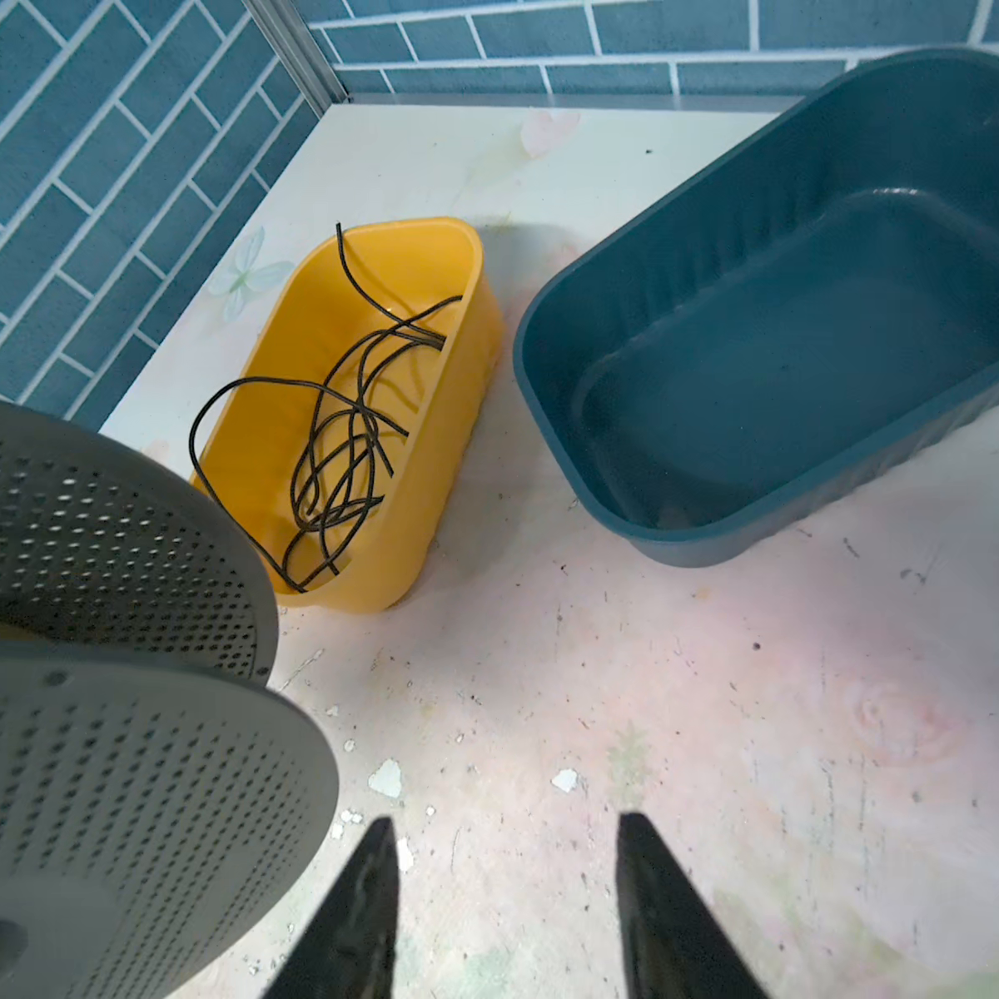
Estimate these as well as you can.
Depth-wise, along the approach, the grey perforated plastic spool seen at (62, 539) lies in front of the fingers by 5.8 cm.
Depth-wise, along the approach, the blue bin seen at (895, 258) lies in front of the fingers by 25.7 cm.
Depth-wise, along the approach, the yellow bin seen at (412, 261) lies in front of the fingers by 37.2 cm.
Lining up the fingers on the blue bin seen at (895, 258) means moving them 21.0 cm to the right and 7.1 cm up.
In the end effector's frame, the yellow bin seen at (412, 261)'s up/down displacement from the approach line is 6.3 cm up.
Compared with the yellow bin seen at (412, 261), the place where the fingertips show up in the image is lower.
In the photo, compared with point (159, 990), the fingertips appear higher.
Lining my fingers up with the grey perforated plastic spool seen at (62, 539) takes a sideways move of 10.3 cm to the left.
